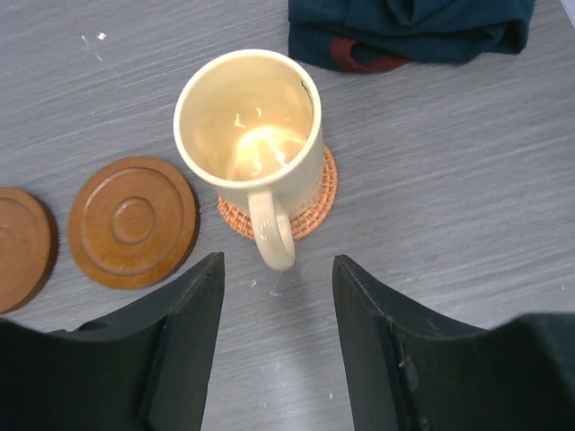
how far behind the spot at (419, 252), depth-wise, is the spot at (284, 44)? Use a full sentence. Along the optical axis, the spot at (284, 44) is offset behind the spot at (419, 252) by 51 millimeters.
Distance, the cream cup seen at (249, 121) to the spot at (284, 44)? Use a full sentence. In the real scene, the cream cup seen at (249, 121) and the spot at (284, 44) are separated by 120 millimeters, point to point.
between the cream cup seen at (249, 121) and the spot at (87, 228) which is further from camera
Use a full sentence. Comparing the spot at (87, 228) and the cream cup seen at (249, 121), the more distant object is the spot at (87, 228).
Depth reading at the spot at (415, 42)? Use a full sentence. The camera is separated from the spot at (415, 42) by 269 millimeters.
How far from the spot at (87, 228) is the spot at (501, 241)? Use a full sentence. The estimated distance from the spot at (87, 228) to the spot at (501, 241) is 318 millimeters.
Which one is closer to the lens, the spot at (30, 78) or the spot at (260, 139), in this image? Use a full sentence. Between the spot at (30, 78) and the spot at (260, 139), the one that comes first in depth is the spot at (260, 139).
What's the depth to the spot at (501, 241)? Use a full sentence. In camera coordinates, the spot at (501, 241) has a depth of 253 millimeters.
